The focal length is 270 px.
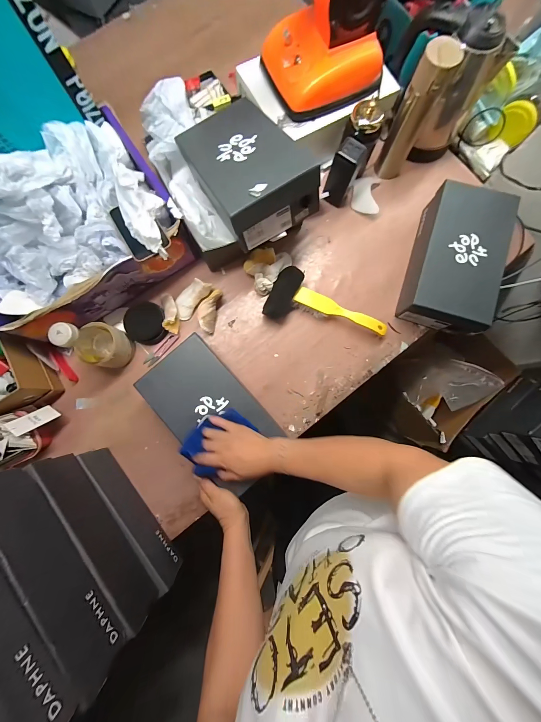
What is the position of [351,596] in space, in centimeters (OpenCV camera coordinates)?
(6.5, 19.0, 21.7)

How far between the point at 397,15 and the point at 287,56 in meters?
0.293

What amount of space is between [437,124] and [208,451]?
0.894 m

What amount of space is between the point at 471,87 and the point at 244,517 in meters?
0.960

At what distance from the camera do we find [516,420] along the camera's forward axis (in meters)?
0.723

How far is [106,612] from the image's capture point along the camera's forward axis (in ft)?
1.227

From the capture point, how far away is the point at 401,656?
0.531ft

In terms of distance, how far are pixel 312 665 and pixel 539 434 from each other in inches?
28.14

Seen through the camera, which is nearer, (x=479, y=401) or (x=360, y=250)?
(x=360, y=250)

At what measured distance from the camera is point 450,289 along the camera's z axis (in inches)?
21.78

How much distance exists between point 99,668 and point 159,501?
0.274 metres

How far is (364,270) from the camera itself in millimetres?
654

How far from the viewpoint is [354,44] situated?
51.3 cm

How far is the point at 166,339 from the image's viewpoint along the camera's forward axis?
0.626 meters

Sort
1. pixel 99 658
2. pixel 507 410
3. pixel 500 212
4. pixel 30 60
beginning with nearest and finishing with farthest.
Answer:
pixel 99 658 → pixel 30 60 → pixel 500 212 → pixel 507 410

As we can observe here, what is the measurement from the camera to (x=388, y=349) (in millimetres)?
633

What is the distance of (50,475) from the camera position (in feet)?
1.460

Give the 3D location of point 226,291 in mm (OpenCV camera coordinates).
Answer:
(-106, -167, 651)

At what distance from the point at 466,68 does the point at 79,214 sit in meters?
0.813

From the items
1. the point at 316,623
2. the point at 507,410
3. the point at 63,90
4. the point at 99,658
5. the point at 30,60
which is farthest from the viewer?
the point at 507,410

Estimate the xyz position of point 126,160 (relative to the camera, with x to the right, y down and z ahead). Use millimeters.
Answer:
(-301, -419, 563)

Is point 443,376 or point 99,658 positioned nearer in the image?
point 99,658

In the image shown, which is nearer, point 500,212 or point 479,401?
point 500,212
